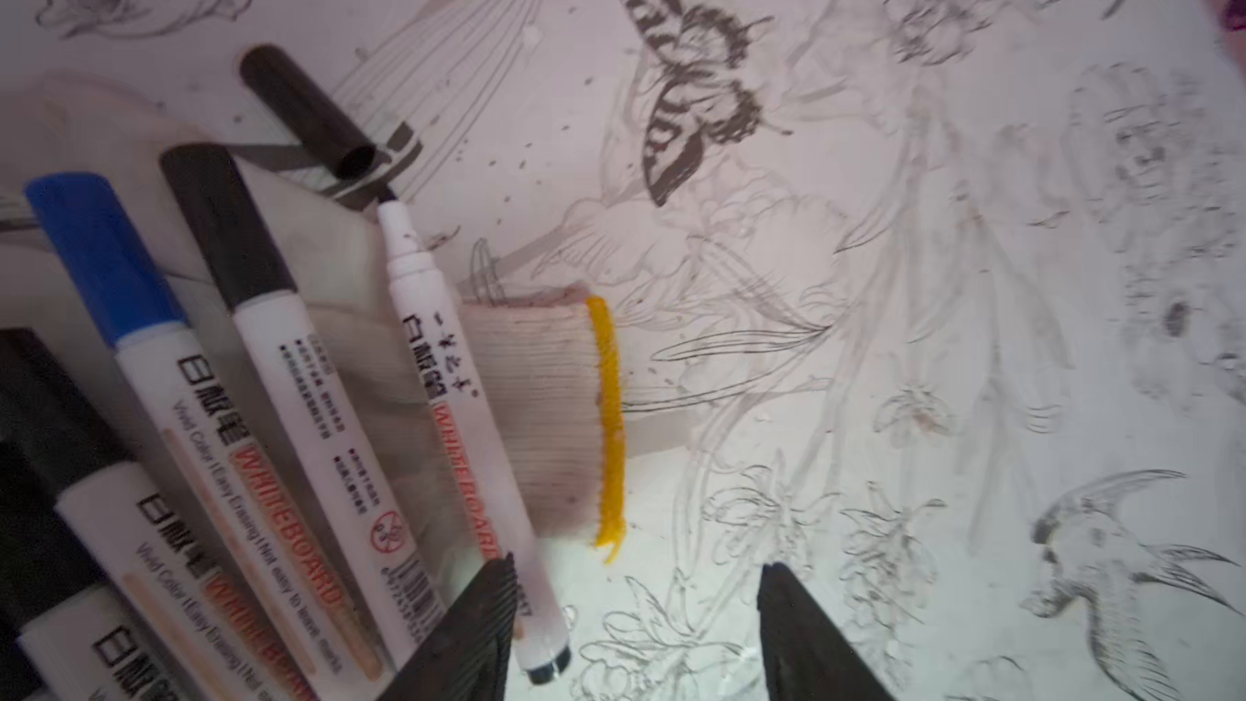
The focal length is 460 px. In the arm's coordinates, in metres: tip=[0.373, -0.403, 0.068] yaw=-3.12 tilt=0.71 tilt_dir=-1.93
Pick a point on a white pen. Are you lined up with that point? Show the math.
White pen: at (214, 197)
Going straight down, the gripper lands at: (596, 538)
Gap right in the image ≈ -0.091 m
Gap up in the image ≈ 0.078 m
Image right, in the arm's axes = (cos(yaw), sin(yaw)) = (cos(-3.12), sin(-3.12)) = (-1.000, -0.022)
Image up, in the arm's axes = (-sin(yaw), cos(yaw)) = (0.022, -1.000)
Move = gap right × image right + gap up × image up = -0.091 × (-1.000, -0.022) + 0.078 × (0.022, -1.000) = (0.093, -0.076) m
Goal = tip + move = (0.373, -0.403) + (0.093, -0.076) = (0.466, -0.479) m
Length of the move = √(0.093² + (-0.076)²) = 0.120 m
Lined up (within 0.02 m)? 0.120 ≥ 0.02, so no
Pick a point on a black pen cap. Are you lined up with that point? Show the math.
Black pen cap: at (273, 76)
Going straight down, the gripper lands at: (596, 538)
Gap right in the image ≈ -0.090 m
Gap up in the image ≈ 0.116 m
Image right, in the arm's axes = (cos(yaw), sin(yaw)) = (cos(-3.12), sin(-3.12)) = (-1.000, -0.022)
Image up, in the arm's axes = (-sin(yaw), cos(yaw)) = (0.022, -1.000)
Move = gap right × image right + gap up × image up = -0.090 × (-1.000, -0.022) + 0.116 × (0.022, -1.000) = (0.093, -0.114) m
Goal = tip + move = (0.373, -0.403) + (0.093, -0.114) = (0.466, -0.517) m
Length of the move = √(0.093² + (-0.114)²) = 0.147 m
Lined up (within 0.02 m)? 0.147 ≥ 0.02, so no
